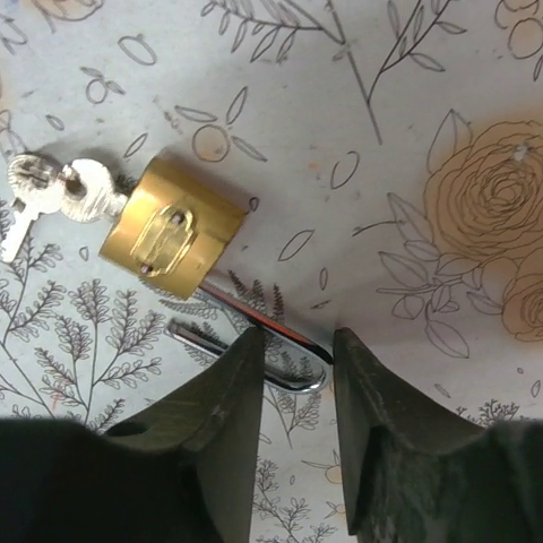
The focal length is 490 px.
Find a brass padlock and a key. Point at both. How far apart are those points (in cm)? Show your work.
Brass padlock: pixel (174, 231), depth ≈ 12.2 cm
Key: pixel (37, 186), depth ≈ 12.5 cm
Gap in the image plane ≈ 3.8 cm
Depth gap = 12.5 - 12.2 = 0.3 cm
Straight-line distance = √(gap in the image plane² + depth gap²) = √(3.8² + 0.3²) = 3.8 cm
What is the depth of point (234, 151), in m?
0.121
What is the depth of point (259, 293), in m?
0.143
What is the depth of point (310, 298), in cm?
14.4
